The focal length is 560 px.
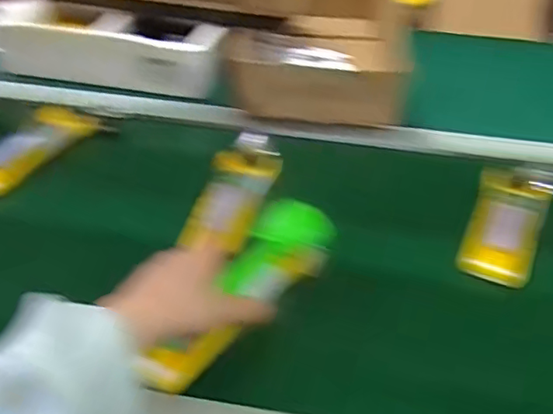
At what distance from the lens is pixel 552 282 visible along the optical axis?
729mm

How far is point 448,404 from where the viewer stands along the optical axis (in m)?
0.52

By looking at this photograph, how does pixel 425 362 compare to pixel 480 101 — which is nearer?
pixel 425 362

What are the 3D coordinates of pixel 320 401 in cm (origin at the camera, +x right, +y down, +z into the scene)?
(4.1, 18.2, 52.7)

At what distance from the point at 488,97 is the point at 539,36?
3.542 feet

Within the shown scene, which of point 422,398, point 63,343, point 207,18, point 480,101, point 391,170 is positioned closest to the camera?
point 63,343

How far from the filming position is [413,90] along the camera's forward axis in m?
1.13

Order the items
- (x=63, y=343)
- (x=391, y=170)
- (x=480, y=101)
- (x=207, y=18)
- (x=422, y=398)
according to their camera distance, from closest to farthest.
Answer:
(x=63, y=343) < (x=422, y=398) < (x=391, y=170) < (x=207, y=18) < (x=480, y=101)

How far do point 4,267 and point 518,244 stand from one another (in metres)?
0.62

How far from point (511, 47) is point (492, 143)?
481 mm

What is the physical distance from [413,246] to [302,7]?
395mm

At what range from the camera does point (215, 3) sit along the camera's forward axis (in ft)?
2.53

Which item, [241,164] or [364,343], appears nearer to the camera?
[364,343]

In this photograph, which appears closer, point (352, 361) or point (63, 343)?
point (63, 343)

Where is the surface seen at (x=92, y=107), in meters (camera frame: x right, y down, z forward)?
(-0.232, -0.126, 0.702)

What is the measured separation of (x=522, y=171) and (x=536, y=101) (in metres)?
0.51

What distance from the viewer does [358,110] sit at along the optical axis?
2.378 feet

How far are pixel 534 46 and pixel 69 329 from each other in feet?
3.39

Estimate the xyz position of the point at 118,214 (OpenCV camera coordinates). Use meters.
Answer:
(-0.241, 0.011, 0.849)

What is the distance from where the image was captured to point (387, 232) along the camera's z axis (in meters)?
0.57

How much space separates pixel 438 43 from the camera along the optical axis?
1091 mm

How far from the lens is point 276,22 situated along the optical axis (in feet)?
2.73

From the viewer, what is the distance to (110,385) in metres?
0.27
